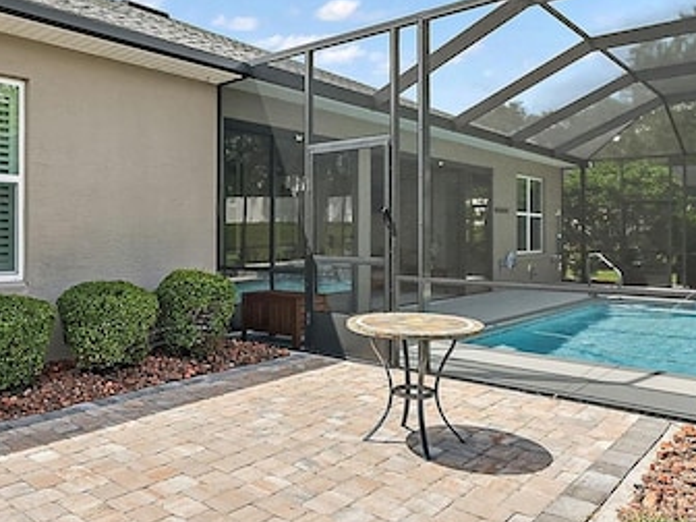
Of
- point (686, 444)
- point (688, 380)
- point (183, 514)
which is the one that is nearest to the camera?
point (183, 514)

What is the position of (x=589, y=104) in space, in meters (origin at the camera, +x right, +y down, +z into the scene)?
(2.89, -1.94, 8.40)

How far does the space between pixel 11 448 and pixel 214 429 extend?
1.48m

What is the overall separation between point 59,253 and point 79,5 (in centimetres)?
305

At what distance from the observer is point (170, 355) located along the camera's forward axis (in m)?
6.86

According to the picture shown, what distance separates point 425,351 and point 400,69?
3534 mm

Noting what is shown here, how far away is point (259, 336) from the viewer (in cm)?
819

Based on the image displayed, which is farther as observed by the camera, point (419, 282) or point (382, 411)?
point (419, 282)

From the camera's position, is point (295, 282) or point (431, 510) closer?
point (431, 510)

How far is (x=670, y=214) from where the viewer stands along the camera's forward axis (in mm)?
8052

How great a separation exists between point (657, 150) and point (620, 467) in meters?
4.94

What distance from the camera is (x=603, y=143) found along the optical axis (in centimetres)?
881

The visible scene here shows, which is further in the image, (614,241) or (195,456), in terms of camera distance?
(614,241)

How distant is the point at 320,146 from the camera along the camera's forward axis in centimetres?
764

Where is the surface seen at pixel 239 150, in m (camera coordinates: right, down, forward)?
(-1.51, -1.52, 8.31)

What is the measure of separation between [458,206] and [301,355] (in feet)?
8.96

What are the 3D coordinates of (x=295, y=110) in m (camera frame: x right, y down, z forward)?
(-0.71, -1.93, 7.92)

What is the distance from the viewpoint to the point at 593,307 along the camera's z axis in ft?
25.2

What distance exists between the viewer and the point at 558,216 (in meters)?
8.90

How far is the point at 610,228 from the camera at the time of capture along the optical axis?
8554 millimetres

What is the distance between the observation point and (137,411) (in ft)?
16.3

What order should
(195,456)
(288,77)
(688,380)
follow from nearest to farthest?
(195,456), (688,380), (288,77)

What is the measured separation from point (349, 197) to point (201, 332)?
7.66 ft
